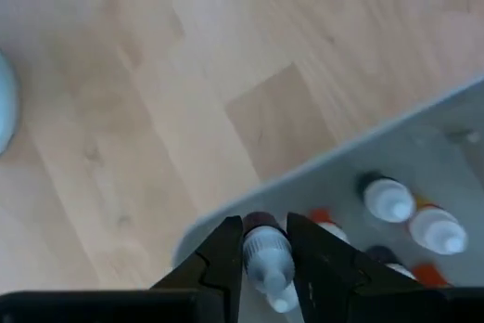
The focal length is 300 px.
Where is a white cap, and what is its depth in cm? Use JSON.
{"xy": [439, 233], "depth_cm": 11.9}
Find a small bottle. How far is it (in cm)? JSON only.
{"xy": [319, 213], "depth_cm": 16.4}
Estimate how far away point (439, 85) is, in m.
0.15
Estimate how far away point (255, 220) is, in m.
0.10
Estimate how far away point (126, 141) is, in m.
0.20
